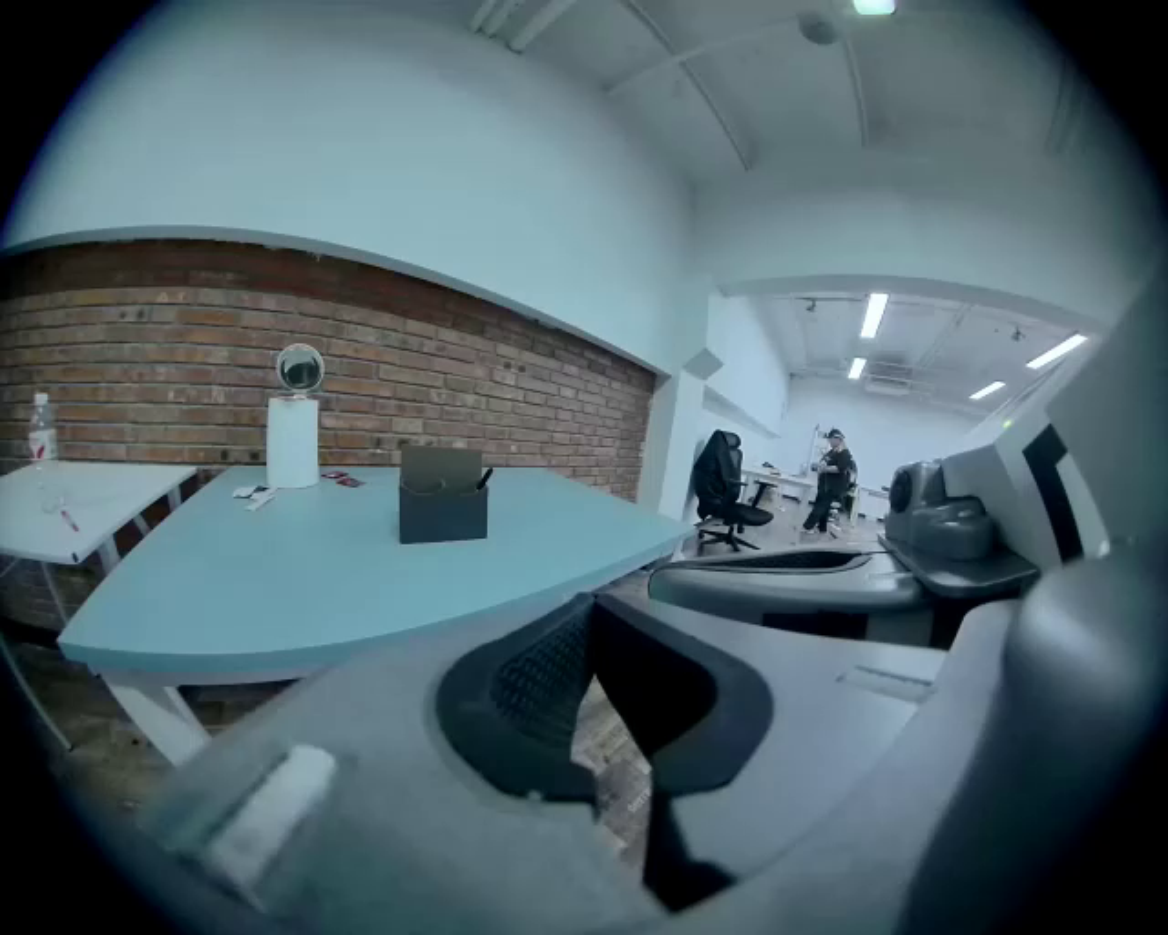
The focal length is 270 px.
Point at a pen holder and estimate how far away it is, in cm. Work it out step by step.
Position in the image: (442, 497)
Edge pixels: (398, 493), (486, 498)
Size in the image = √((486 - 398)² + (498 - 493)²) = 88 px
Physical size ≈ 14.9 cm
Distance from the camera = focal length · physical size / size in the image = 270 · 14.9 / 88 = 45.7 cm
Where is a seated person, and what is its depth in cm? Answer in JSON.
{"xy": [834, 481], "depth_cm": 293.8}
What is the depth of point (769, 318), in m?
3.295
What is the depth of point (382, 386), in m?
0.766
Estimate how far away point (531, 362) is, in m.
1.146
